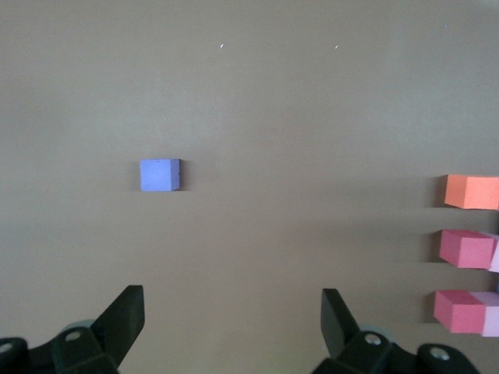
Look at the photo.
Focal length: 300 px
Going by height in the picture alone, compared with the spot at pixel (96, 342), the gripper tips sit higher.
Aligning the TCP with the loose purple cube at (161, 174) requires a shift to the left.
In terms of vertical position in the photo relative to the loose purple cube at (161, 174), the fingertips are further down.
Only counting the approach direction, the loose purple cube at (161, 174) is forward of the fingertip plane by 41.2 cm.
